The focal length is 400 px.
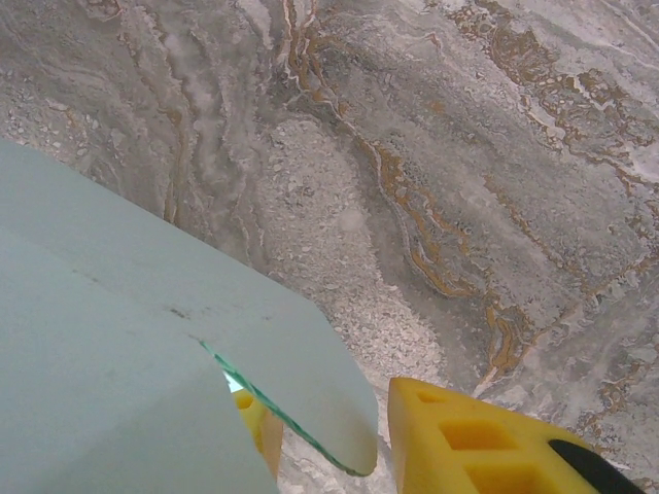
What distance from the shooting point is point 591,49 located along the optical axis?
208 millimetres

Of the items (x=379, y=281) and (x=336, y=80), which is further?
(x=336, y=80)

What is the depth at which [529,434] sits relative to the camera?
0.214 ft

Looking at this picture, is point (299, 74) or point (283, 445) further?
point (299, 74)

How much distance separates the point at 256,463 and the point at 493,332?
149mm

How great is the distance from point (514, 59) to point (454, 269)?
117 millimetres

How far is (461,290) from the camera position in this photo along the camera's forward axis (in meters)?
0.192

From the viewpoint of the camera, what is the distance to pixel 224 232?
0.677 feet

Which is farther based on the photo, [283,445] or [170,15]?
[170,15]

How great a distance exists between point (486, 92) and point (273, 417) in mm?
195

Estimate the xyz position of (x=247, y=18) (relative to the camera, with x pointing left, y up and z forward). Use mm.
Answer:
(47, 131, 227)

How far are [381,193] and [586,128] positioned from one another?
10.9 centimetres

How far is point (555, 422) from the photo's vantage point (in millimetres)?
179

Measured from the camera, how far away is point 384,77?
0.214 metres

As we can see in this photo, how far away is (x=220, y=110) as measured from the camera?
0.717 feet

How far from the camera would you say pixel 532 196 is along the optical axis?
197 millimetres

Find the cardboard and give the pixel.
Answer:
(154, 340)

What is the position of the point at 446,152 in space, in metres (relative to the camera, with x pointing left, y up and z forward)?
(-0.059, 0.048, 0.205)
